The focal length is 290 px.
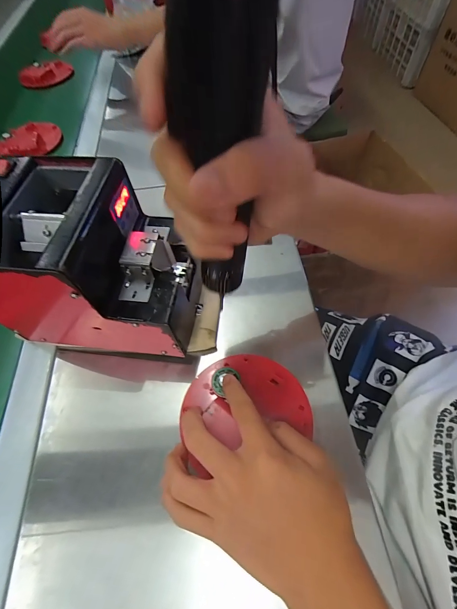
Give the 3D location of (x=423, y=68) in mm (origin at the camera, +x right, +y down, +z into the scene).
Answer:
(1196, -1447, 1796)

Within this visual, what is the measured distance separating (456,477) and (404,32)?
9.273 feet

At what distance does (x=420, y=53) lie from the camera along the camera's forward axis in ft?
6.03

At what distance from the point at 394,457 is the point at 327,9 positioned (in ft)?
3.33

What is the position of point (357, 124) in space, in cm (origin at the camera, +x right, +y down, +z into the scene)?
(71.7, -100.1, 163.5)

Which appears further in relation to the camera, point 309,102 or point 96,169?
point 309,102

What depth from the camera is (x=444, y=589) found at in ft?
0.84

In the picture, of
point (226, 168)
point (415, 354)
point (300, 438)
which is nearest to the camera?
point (226, 168)

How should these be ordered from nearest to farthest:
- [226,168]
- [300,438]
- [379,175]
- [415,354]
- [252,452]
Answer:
[226,168], [252,452], [300,438], [415,354], [379,175]

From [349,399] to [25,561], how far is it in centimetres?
40.7

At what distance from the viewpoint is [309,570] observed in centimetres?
18.4

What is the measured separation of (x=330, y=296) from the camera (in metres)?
0.80

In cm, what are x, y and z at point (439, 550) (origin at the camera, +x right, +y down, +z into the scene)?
(19.5, 22.7, 27.1)

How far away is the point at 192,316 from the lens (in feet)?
1.07

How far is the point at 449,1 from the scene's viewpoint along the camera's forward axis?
5.302 ft

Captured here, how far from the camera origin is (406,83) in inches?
77.42

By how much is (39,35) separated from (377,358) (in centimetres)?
118.3

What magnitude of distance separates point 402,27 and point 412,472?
2.81 meters

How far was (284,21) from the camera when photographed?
69.7cm

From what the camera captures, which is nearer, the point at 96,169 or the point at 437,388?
the point at 96,169

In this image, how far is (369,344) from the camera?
46.9 centimetres

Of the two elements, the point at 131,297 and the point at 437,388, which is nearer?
the point at 131,297

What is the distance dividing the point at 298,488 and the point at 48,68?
990mm
